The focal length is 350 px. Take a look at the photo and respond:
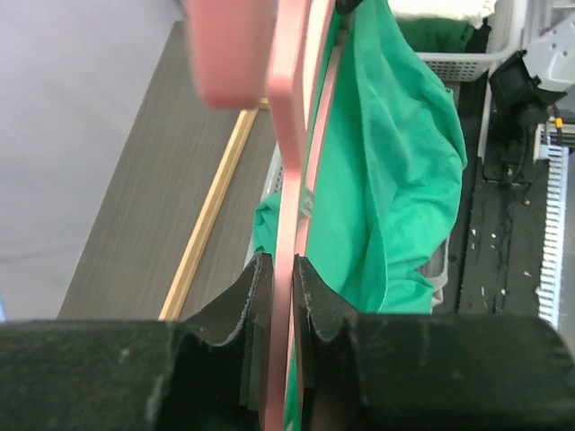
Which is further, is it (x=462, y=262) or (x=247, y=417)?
(x=462, y=262)

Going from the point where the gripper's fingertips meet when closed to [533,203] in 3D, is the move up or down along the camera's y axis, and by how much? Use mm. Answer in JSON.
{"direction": "up", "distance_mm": 40}

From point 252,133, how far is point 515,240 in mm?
513

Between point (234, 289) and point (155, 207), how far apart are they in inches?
27.47

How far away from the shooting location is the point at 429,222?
0.416m

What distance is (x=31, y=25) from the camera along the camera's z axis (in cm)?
59.6

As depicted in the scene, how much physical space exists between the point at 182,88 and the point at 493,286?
0.755 metres

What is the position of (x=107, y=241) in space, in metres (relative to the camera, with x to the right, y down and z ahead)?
(-0.388, 0.053, 0.752)

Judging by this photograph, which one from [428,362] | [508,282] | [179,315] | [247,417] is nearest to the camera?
[428,362]

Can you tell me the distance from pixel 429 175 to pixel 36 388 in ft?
1.427

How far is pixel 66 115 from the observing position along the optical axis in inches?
26.70

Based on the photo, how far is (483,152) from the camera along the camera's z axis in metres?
0.587

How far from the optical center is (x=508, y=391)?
0.098 feet

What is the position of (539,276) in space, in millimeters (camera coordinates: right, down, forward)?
(368, 86, 511)

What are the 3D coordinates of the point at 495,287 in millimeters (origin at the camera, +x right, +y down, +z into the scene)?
(311, 106, 525)

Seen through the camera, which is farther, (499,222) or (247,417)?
(499,222)

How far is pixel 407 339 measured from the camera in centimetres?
3.3

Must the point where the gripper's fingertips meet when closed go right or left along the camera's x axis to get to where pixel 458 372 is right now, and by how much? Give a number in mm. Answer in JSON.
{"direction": "right", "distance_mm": 18}

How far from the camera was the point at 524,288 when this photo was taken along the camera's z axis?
0.512 metres

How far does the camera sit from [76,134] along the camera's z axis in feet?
2.313

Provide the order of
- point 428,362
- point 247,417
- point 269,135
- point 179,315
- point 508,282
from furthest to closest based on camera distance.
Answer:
point 269,135 → point 179,315 → point 508,282 → point 247,417 → point 428,362

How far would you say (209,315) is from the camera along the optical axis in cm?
8.2

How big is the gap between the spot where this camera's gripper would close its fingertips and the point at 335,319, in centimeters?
7.1

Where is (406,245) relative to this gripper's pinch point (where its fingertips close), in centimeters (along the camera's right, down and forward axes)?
(14.3, 1.5, 26.7)

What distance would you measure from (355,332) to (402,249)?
1.326 feet

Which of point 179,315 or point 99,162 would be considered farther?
point 99,162

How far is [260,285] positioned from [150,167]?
2.466ft
